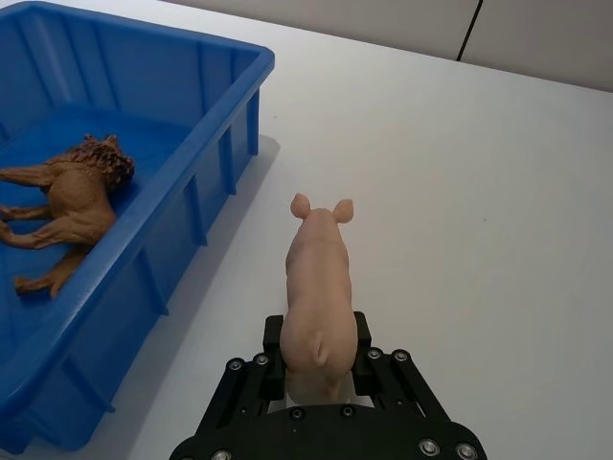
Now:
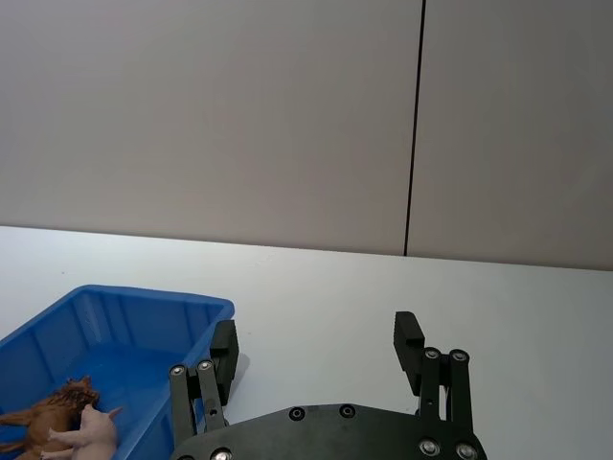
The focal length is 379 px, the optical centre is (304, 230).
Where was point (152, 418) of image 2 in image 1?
[180, 168]
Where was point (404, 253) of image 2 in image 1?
[458, 58]
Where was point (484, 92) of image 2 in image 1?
out of view
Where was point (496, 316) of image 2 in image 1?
[575, 137]
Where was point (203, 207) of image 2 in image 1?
out of view
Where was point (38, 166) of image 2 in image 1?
out of view
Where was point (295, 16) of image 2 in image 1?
out of view
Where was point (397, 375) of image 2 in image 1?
[468, 182]
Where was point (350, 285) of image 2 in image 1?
[396, 82]
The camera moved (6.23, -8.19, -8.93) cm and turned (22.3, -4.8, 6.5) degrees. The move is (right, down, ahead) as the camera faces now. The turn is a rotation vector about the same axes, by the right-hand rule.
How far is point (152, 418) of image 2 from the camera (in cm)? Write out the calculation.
Same point in image 1: (180, 168)
Lens distortion: small
Corrected for the turn = (180, 168) rotated by (-22.3, 4.8, -6.5) degrees = (215, 330)
Shift in y = 330 − 418 = -88 px
Pixels from centre = 330 − 230 = 100 px
Depth = (focal length × move down − pixels from centre × move ahead) ÷ shift = (379 × (-8.19) − 100 × (-8.93)) ÷ (-88) = (-3104.01 − (-893)) ÷ (-88) = -2211.01 ÷ (-88) = 25.1 cm
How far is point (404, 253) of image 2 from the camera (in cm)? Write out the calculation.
Same point in image 1: (458, 58)
Lens distortion: small
Corrected for the turn = (458, 58) rotated by (-22.3, 4.8, -6.5) degrees = (468, 196)
Shift in x = 468 − 404 = 64 px
Pixels from centre = 468 − 304 = 164 px
Depth = (focal length × move right − pixels from centre × move ahead) ÷ shift = (379 × 6.23 − 164 × (-8.93)) ÷ 64 = (2361.17 − (-1464.52)) ÷ 64 = 3825.69 ÷ 64 = 59.8 cm
